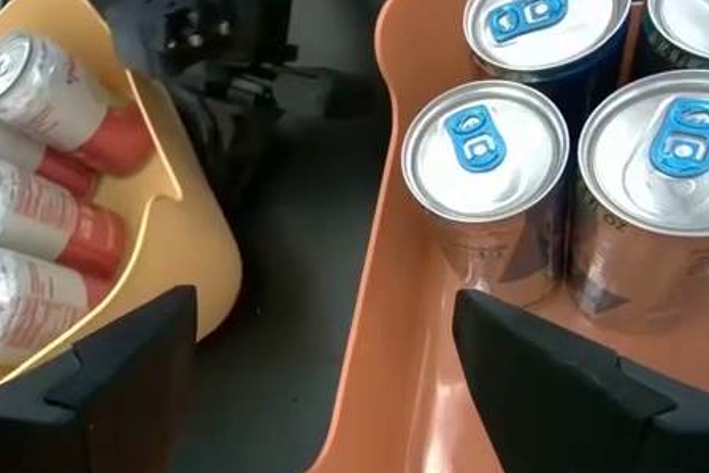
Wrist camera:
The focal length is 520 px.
To be level with the soda cans located at (506,159), the gripper must still advance 6.4 centimetres.
In the pointing direction, the distance still to close between the jaws and the pink cans located at (24,245) is 20.5 centimetres.
The lateral move that lines the hand up with the soda cans located at (506,159) is 6.1 centimetres to the right.
The off-center distance of the pink cans located at (24,245) from the gripper centerline is 17.4 centimetres to the left.
